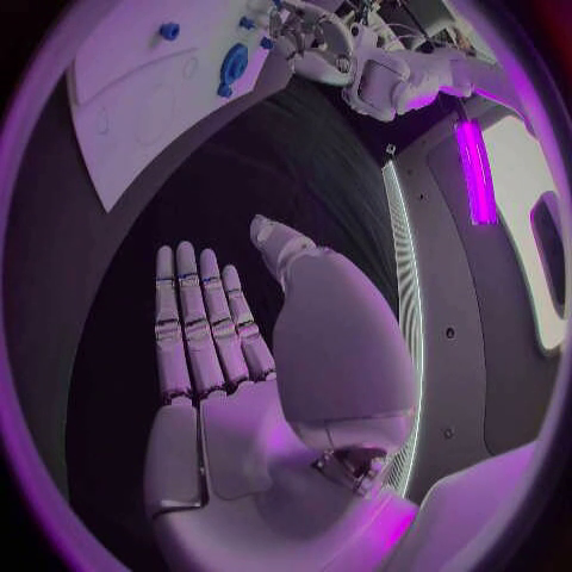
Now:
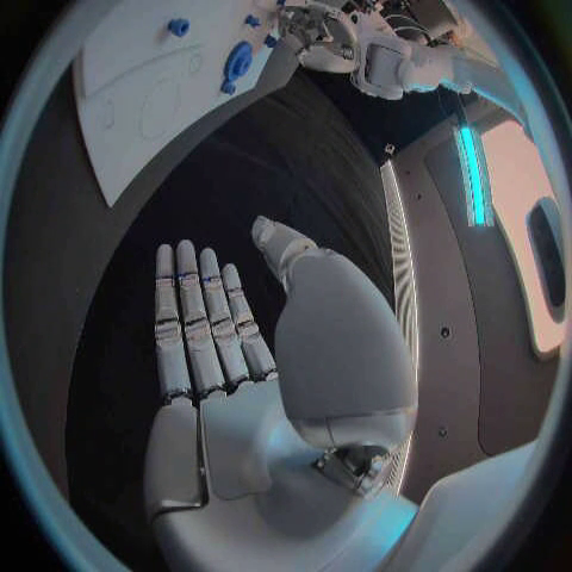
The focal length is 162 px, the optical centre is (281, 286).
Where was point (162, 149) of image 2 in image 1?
[159, 153]
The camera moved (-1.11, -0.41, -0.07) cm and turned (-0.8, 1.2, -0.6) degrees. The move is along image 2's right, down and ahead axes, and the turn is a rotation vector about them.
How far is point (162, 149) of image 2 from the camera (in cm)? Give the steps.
Match in image 1: (159, 153)
Lens distortion: too large to triangulate
Depth by eye ≈ 15.5 cm
